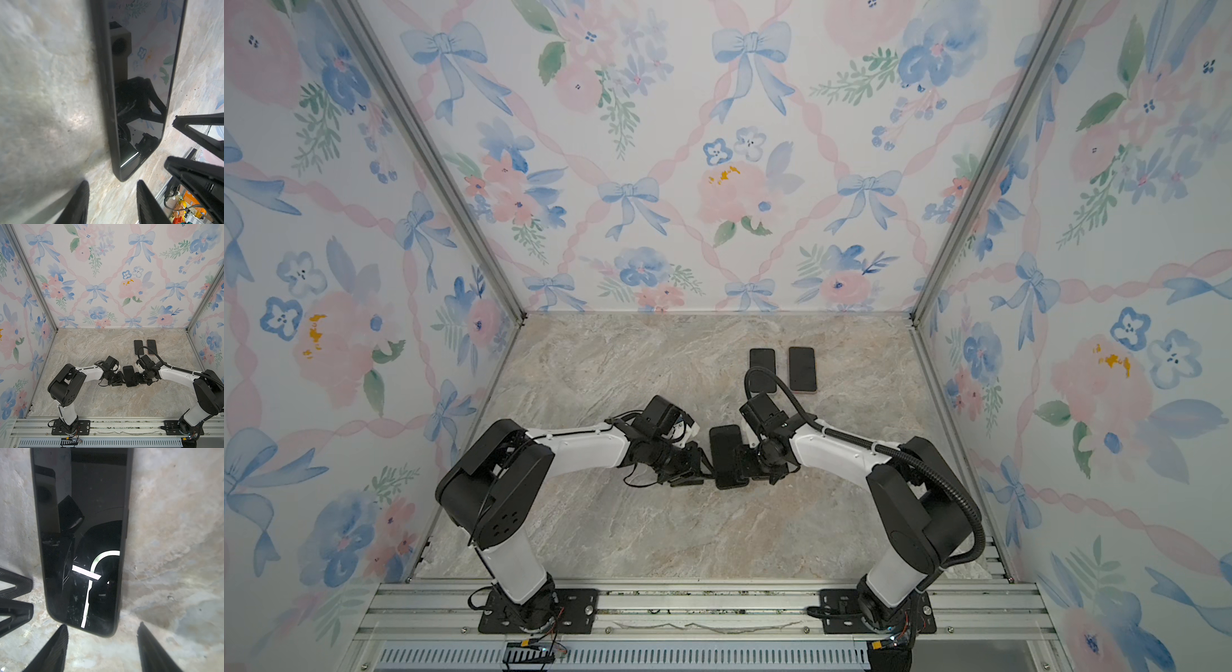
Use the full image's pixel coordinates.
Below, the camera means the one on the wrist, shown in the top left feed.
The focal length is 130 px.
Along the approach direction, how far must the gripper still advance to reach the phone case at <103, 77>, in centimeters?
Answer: 1.3 cm
